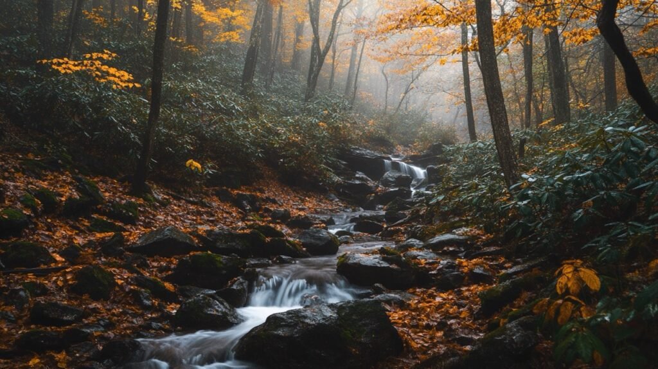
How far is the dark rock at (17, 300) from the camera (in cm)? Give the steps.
Edges: (1, 298), (30, 298)
Real size ~ 32.9 cm
Size in the image = 30 - 1 = 29 px
Focal length ~ 390 px
Depth = focal length * real size / size in the image = 390 * 32.9 / 29 = 442.4 cm
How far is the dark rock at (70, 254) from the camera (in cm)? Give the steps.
Edges: (61, 249), (78, 259)
Real size ~ 29.5 cm
Size in the image = sqrt((78 - 61)**2 + (259 - 249)**2) = 20 px
Depth = focal length * real size / size in the image = 390 * 29.5 / 20 = 575.2 cm
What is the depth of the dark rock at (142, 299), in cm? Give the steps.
Edges: (137, 288), (148, 309)
Real size ~ 32.1 cm
Size in the image = sqrt((148 - 137)**2 + (309 - 288)**2) = 24 px
Depth = focal length * real size / size in the image = 390 * 32.1 / 24 = 521.6 cm
